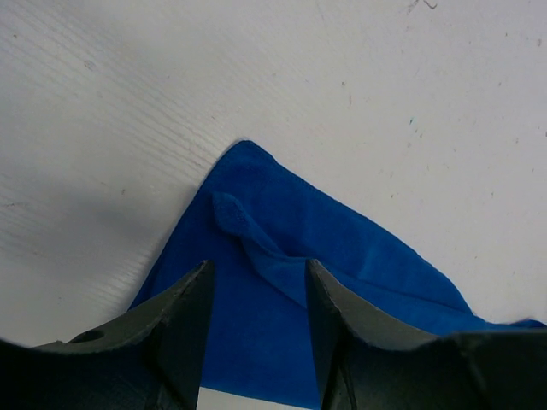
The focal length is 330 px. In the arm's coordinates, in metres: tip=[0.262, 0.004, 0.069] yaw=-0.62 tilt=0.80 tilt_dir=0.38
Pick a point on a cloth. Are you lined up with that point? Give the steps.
Cloth: at (255, 218)
Spot straight below the gripper: (215, 231)
Error right in the image ≈ 0.027 m
Error up in the image ≈ 0.006 m
Image right, in the arm's axes = (cos(yaw), sin(yaw)) = (cos(-0.62), sin(-0.62)) = (0.814, -0.581)
Image up, in the arm's axes = (-sin(yaw), cos(yaw)) = (0.581, 0.814)
Move = error right × image right + error up × image up = 0.027 × (0.814, -0.581) + 0.006 × (0.581, 0.814) = (0.025, -0.011) m
Target = tip + move = (0.262, 0.004) + (0.025, -0.011) = (0.287, -0.007) m
Length of the move = √(0.025² + (-0.011)²) = 0.027 m
Lined up (within 0.02 m)? 0.027 ≥ 0.02, so no
